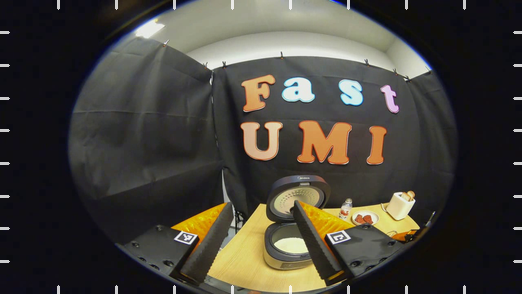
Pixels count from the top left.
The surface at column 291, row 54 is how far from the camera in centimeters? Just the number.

75.0

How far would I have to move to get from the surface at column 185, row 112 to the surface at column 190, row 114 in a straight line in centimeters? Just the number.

4.0

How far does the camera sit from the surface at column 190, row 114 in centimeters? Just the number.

71.6

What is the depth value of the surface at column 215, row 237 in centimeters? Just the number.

8.0

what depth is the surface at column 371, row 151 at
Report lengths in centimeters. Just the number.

64.3

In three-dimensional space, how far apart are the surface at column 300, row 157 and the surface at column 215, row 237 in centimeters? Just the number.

75.9

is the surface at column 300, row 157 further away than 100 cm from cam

no

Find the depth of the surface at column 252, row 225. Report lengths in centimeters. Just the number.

60.8

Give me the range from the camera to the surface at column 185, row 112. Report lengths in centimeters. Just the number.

68.0

